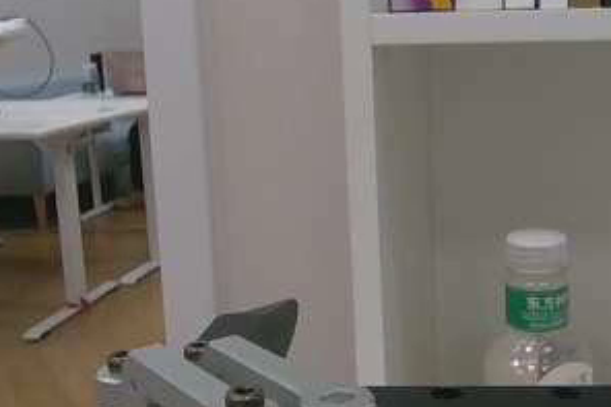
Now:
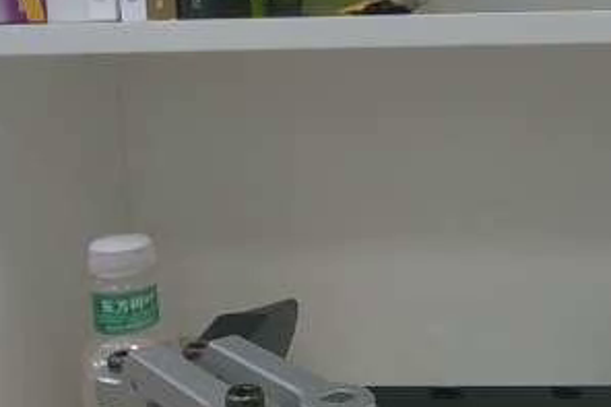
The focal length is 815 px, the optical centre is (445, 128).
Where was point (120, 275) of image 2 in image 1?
[537, 272]
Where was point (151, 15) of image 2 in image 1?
[574, 2]
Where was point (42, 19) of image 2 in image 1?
[449, 7]
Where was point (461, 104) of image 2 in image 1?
out of view
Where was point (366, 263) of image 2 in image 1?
out of view
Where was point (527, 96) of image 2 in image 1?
out of view
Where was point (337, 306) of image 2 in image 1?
out of view
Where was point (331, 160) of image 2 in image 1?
out of view
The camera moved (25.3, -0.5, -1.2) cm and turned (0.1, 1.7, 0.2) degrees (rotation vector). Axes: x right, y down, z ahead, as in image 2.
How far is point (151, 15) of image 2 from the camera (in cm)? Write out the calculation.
Match in image 1: (574, 2)
Lens distortion: small
Corrected for the turn = (574, 2) rotated by (-0.1, -1.7, -0.2) degrees = (549, 4)
Shift in x = 549 − 151 = 398 px
Pixels from centre = 549 − 445 = 104 px
Depth = (focal length × move right − pixels from centre × move ahead) / shift = (815 × 25.3 − 104 × (-1.2)) / 398 = (20619.5 − (-124.8)) / 398 = 20744.3 / 398 = 52.1 cm
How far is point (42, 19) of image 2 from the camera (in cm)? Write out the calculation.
Match in image 1: (449, 7)
Lens distortion: small
Corrected for the turn = (449, 7) rotated by (-0.1, -1.7, -0.2) degrees = (424, 8)
Shift in x = 424 − 42 = 382 px
Pixels from centre = 424 − 445 = -21 px
Depth = (focal length × move right − pixels from centre × move ahead) / shift = (815 × 25.3 − (-21) × (-1.2)) / 382 = (20619.5 − 25.2) / 382 = 20594.3 / 382 = 53.9 cm
